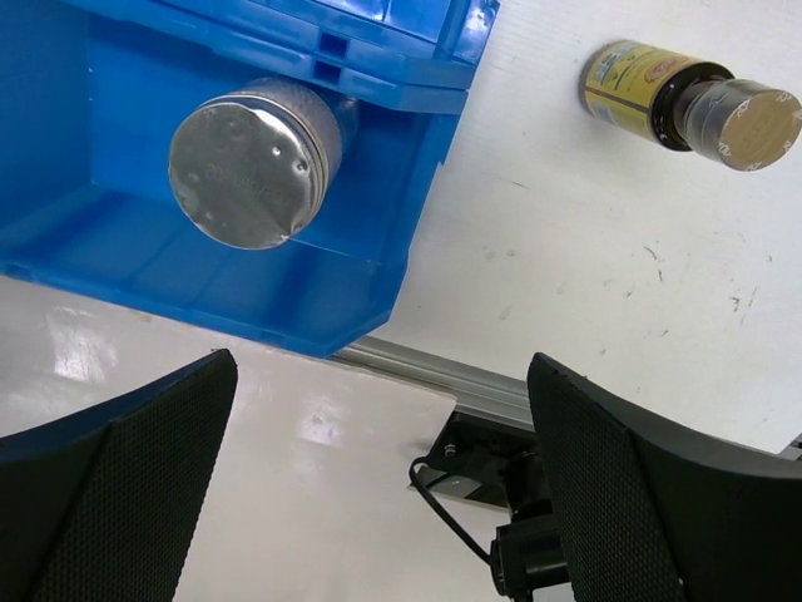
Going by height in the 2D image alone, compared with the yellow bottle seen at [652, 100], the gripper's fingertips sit lower.
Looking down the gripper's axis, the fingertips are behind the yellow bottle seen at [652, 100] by 13 cm.
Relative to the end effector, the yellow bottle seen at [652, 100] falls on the right.
